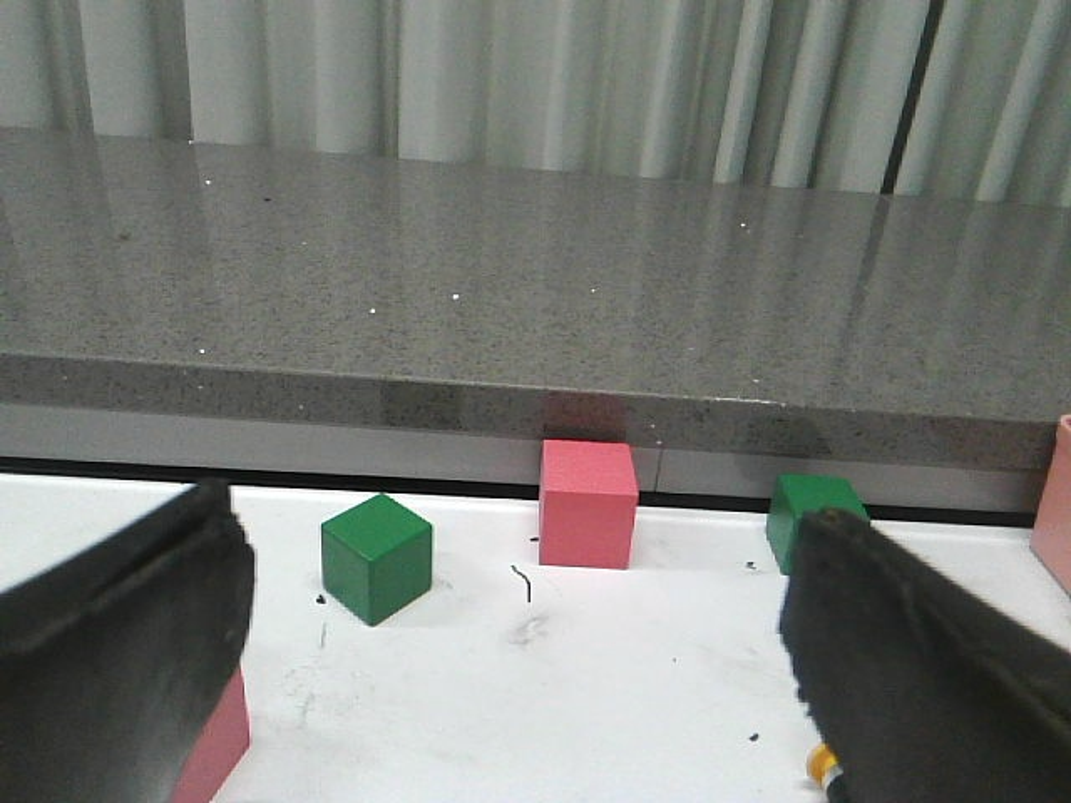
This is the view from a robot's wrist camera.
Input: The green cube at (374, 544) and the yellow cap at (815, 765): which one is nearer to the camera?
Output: the yellow cap
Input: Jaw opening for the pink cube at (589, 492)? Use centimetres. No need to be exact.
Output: 6 cm
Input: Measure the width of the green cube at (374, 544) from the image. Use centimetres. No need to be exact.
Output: 7 cm
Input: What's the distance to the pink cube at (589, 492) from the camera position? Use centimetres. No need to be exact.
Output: 51 cm
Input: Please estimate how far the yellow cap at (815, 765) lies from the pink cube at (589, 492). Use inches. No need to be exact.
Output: 7 in
